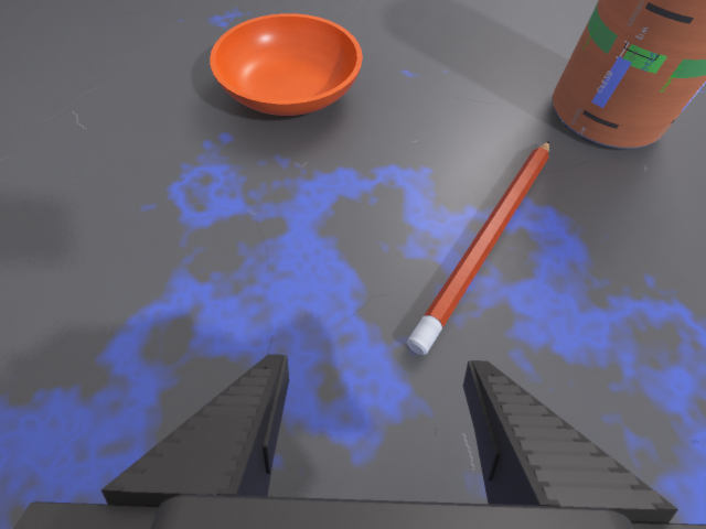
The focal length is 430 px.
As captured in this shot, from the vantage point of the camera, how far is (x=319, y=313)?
0.185 meters

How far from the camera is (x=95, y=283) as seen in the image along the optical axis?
19.0cm

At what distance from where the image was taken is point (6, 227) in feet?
0.669

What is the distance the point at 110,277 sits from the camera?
192mm

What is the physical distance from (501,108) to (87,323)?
0.815 ft

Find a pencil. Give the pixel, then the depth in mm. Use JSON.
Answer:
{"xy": [475, 254], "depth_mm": 194}

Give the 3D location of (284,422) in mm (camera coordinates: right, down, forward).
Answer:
(-26, 60, 161)

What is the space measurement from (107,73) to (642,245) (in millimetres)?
320

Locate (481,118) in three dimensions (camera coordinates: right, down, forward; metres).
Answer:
(0.077, -0.087, 0.255)

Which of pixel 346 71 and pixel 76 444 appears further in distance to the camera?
pixel 346 71

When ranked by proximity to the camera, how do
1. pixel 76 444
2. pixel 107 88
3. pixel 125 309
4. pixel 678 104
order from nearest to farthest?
pixel 76 444, pixel 125 309, pixel 678 104, pixel 107 88

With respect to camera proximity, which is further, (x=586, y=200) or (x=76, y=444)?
(x=586, y=200)

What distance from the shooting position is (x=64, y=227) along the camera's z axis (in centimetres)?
20.5

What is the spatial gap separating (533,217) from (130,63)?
262mm

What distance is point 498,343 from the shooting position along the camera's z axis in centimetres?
18.1

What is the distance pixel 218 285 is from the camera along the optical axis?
0.191 metres

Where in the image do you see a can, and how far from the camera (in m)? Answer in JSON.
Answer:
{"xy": [633, 71], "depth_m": 0.206}

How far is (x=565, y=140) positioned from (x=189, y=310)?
0.223m

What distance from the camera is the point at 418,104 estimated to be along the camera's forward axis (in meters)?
0.261

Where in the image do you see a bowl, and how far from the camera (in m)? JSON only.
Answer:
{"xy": [286, 63], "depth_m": 0.271}
